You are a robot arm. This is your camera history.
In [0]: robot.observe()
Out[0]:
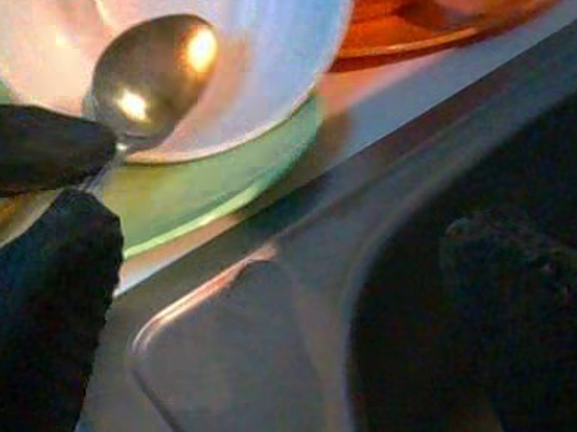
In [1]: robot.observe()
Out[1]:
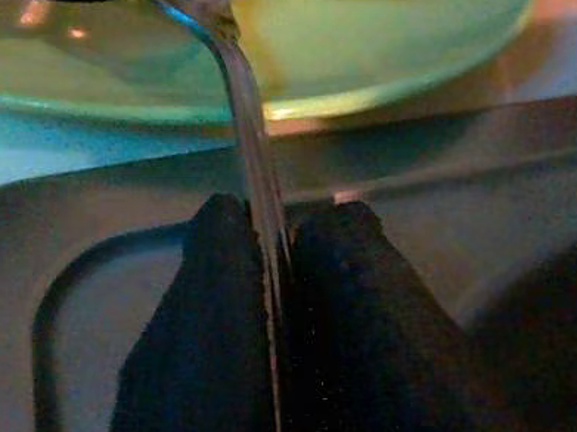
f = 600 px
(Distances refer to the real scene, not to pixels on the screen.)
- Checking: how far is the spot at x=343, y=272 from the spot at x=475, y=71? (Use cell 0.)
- 151 mm
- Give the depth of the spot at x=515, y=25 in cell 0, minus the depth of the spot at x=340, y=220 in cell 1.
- 229 mm
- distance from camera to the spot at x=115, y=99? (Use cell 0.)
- 220 mm
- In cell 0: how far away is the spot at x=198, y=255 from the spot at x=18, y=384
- 140 mm
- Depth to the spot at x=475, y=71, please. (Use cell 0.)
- 292 mm
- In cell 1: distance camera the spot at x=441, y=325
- 67 mm
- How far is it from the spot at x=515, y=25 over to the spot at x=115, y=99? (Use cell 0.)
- 225 mm
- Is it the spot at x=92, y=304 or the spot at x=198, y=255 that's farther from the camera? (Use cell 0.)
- the spot at x=198, y=255
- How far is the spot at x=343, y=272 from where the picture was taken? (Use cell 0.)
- 195 mm
